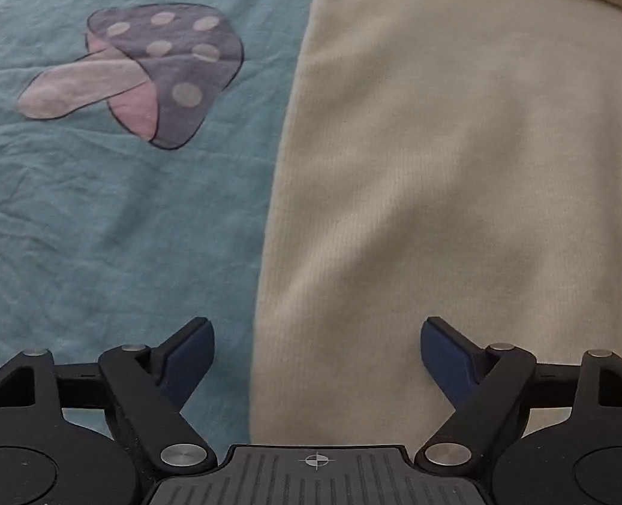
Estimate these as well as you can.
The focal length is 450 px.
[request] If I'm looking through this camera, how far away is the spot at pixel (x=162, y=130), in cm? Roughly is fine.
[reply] approx. 21 cm
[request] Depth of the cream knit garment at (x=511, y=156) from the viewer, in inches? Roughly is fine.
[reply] approx. 8 in
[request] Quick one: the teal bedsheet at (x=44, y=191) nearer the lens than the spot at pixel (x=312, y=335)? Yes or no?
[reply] no
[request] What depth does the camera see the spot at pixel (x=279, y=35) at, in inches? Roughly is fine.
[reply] approx. 10 in
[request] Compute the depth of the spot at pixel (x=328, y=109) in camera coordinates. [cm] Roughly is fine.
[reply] approx. 21 cm
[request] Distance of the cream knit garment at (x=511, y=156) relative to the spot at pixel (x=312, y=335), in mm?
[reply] approx. 129 mm
